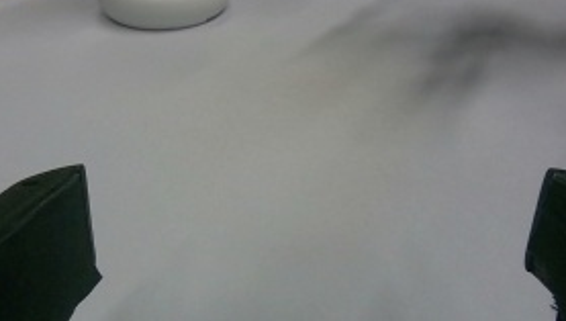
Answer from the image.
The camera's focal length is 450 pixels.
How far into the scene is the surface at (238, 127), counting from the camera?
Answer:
27.0 centimeters
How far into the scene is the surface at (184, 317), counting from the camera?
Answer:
17.1 centimeters
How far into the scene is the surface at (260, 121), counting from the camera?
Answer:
27.6 centimeters
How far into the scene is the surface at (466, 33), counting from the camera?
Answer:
38.7 centimeters
